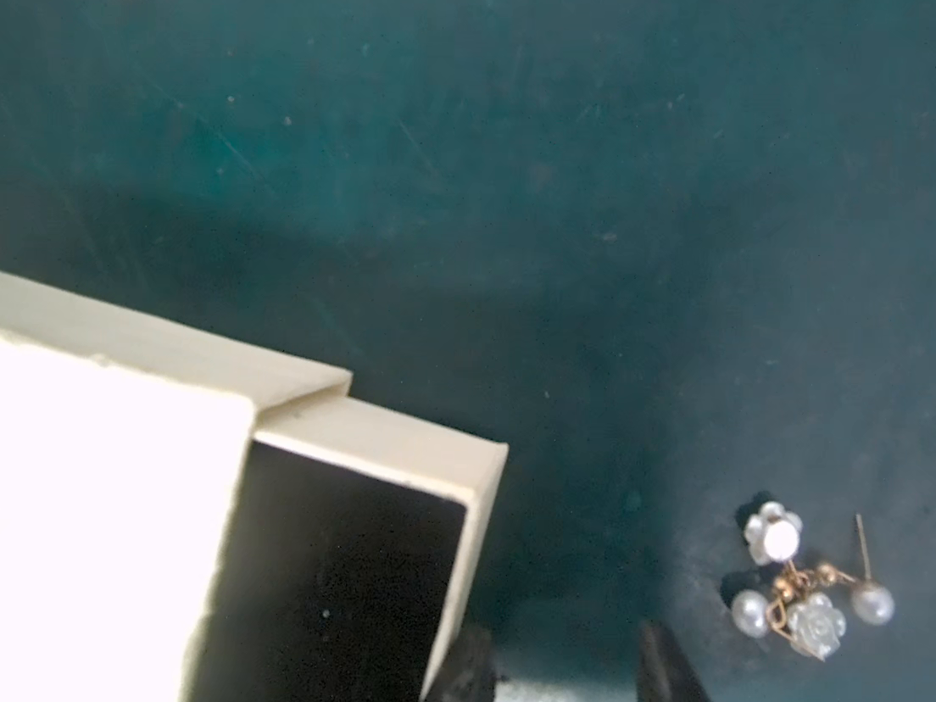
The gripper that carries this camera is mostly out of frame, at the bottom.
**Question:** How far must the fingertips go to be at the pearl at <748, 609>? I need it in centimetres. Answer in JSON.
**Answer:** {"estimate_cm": 4.7}

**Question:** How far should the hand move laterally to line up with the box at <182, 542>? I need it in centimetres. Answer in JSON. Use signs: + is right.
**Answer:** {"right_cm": -5.1}

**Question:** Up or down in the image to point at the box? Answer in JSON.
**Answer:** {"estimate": "up"}

